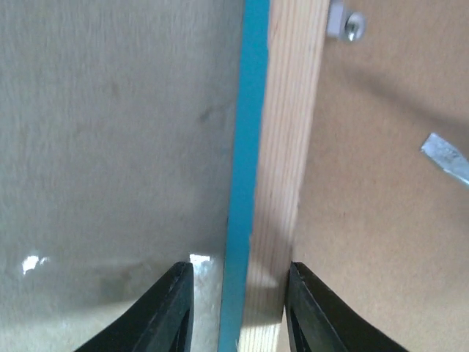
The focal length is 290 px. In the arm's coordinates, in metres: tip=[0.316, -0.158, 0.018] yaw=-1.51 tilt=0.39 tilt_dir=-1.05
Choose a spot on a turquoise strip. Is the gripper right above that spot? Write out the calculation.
Turquoise strip: pixel (253, 65)
Spot straight below the gripper: (239, 278)
Offset right in the picture ≈ 0.004 m
Offset up in the picture ≈ 0.066 m
Picture right, in the arm's axes = (cos(yaw), sin(yaw)) = (cos(-1.51), sin(-1.51)) = (0.061, -0.998)
Picture up, in the arm's axes = (-sin(yaw), cos(yaw)) = (0.998, 0.061)
Move = offset right * picture right + offset up * picture up = 0.004 * (0.061, -0.998) + 0.066 * (0.998, 0.061) = (0.066, 0.000) m
Target = tip + move = (0.316, -0.158) + (0.066, 0.000) = (0.382, -0.158) m
Length of the move = sqrt(0.066^2 + 0.000^2) = 0.066 m
Lined up (within 0.02 m)? 0.066 >= 0.02, so no
